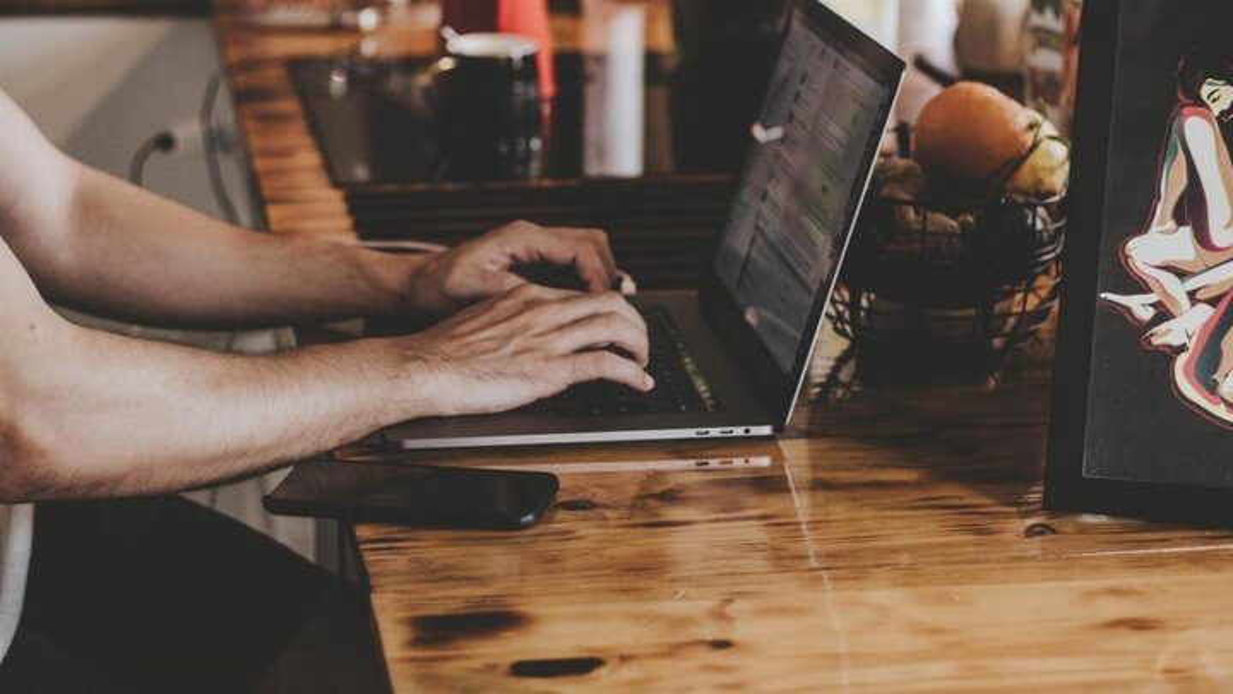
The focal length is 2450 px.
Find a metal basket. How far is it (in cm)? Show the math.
Pixel: (947, 287)
Edges: (838, 331), (1064, 239)
Size in pixels = √((1064 − 838)² + (331 − 239)²) = 244 px
True size ≈ 16.2 cm
Depth = focal length × true size / size in pixels = 2450 × 16.2 / 244 = 162.7 cm
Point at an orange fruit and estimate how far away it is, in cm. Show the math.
Pixel: (973, 136)
Edges: (917, 149), (1035, 120)
Size in pixels = √((1035 − 917)² + (149 − 120)²) = 122 px
True size ≈ 8.1 cm
Depth = focal length × true size / size in pixels = 2450 × 8.1 / 122 = 162.7 cm
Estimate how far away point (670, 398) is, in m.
1.628
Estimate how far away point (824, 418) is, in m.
1.620
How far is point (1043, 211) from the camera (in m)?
1.610
